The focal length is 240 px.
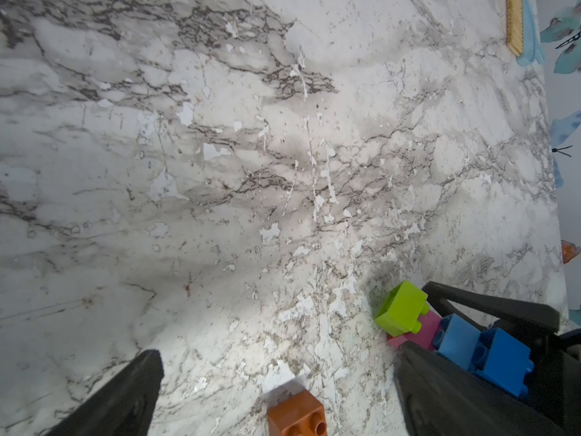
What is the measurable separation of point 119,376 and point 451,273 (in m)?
0.31

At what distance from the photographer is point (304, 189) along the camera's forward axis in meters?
0.18

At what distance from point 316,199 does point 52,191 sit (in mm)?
151

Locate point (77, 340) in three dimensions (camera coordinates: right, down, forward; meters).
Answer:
(-0.098, 0.053, 0.104)

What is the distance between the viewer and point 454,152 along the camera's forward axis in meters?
0.30

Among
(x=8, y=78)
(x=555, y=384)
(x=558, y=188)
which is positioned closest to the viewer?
(x=8, y=78)

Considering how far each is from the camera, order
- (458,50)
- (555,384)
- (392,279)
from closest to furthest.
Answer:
(555,384), (392,279), (458,50)

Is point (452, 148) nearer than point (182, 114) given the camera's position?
No

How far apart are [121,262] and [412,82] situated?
298 millimetres

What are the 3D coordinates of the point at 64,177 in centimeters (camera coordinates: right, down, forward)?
(-10.4, -1.7, 10.6)

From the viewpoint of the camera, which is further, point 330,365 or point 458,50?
point 458,50

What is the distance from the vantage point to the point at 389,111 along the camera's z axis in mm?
240

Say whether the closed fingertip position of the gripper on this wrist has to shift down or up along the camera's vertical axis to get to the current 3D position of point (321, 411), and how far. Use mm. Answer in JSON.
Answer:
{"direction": "down", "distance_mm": 61}

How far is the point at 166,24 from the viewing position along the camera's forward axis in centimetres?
13.5

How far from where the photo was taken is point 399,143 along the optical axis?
0.24 metres

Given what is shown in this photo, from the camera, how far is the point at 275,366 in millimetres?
158

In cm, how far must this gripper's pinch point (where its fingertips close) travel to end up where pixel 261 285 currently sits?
6.4

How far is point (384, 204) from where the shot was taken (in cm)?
22.7

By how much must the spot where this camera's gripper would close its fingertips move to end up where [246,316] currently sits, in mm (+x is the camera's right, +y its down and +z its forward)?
(-21, 5, 55)

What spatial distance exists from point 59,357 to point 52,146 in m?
0.09

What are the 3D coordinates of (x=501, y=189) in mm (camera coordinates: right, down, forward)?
(297, -37, 369)

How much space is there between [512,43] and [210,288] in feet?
1.84

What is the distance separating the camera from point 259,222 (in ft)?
0.52

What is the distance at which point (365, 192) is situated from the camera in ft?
0.70

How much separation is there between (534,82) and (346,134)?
0.50m

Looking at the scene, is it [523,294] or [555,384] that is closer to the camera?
[555,384]

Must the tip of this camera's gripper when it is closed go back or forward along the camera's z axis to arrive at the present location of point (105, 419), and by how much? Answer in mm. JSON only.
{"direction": "back", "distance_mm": 29}
